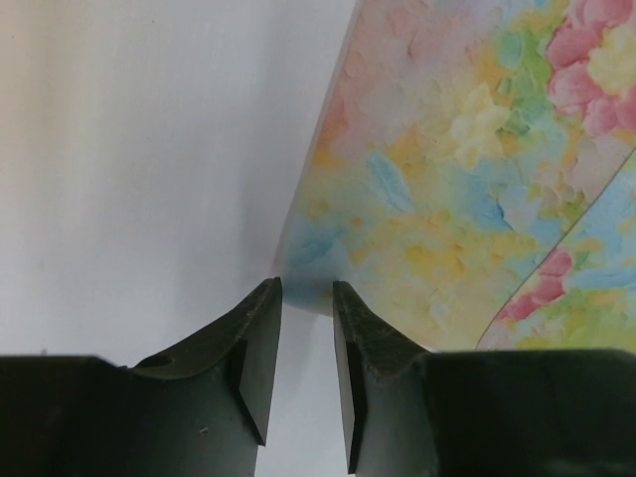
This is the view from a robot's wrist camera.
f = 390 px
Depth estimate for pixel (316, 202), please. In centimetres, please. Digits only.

14.8

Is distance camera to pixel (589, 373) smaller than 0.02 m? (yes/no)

no

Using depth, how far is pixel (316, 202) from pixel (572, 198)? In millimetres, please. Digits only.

97

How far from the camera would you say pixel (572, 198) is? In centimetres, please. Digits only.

14.4

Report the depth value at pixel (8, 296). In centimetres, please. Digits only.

16.7

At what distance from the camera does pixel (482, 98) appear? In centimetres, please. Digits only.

13.2

